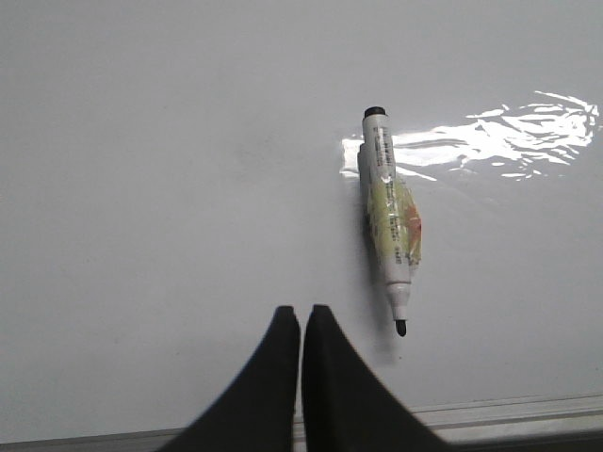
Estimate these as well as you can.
### how far is the marker at pixel (392, 214) in front of gripper along the direction its pointing
[A] 130 millimetres
[B] 80 millimetres
[C] 49 millimetres
[D] 213 millimetres
[A] 130 millimetres

### Which side would I find the marker at pixel (392, 214) on relative to my fingers, left or right?
[A] left
[B] right
[B] right

